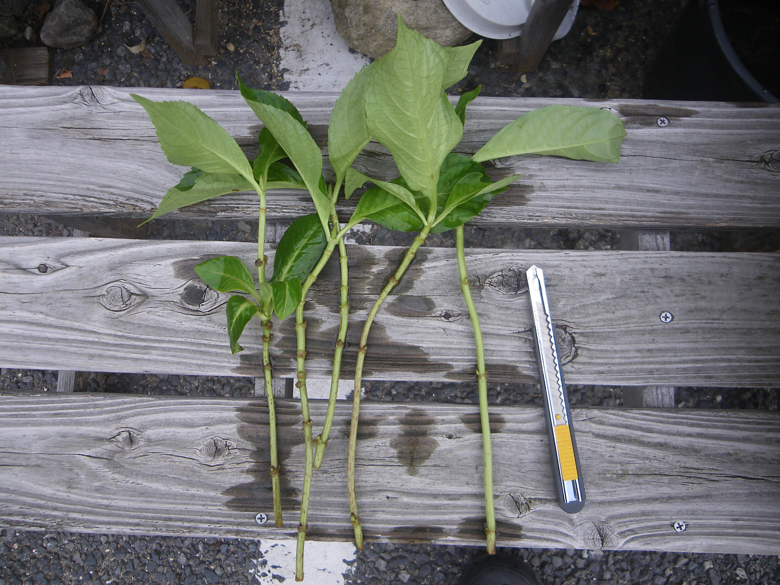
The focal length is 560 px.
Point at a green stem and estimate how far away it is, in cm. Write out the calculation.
Pixel: (266, 369)
Edge pixels: (259, 186), (278, 526)
Size in the image = sqrt((278 - 259)^2 + (526 - 186)^2) = 341 px
Actual size ≈ 19.1 cm
Distance = focal length * actual size / size in the image = 560 * 19.1 / 341 = 31.4 cm
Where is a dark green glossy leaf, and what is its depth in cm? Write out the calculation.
Pixel: (386, 211)
Edge pixels: (357, 202), (422, 223)
Size in the image = sqrt((422 - 357)^2 + (223 - 202)^2) = 68 px
Actual size ≈ 3.7 cm
Distance = focal length * actual size / size in the image = 560 * 3.7 / 68 = 30.5 cm
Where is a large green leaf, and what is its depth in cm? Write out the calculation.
Pixel: (412, 109)
Edge pixels: (399, 16), (427, 195)
Size in the image = sqrt((427 - 399)^2 + (195 - 16)^2) = 181 px
Actual size ≈ 8.6 cm
Distance = focal length * actual size / size in the image = 560 * 8.6 / 181 = 26.6 cm
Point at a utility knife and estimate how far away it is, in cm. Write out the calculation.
Pixel: (556, 399)
Edge pixels: (533, 266), (575, 512)
Size in the image = sqrt((575 - 533)^2 + (512 - 266)^2) = 250 px
Actual size ≈ 14.5 cm
Distance = focal length * actual size / size in the image = 560 * 14.5 / 250 = 32.5 cm
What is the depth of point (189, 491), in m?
0.33
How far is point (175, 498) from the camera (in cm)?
32.6
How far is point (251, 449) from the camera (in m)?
0.33
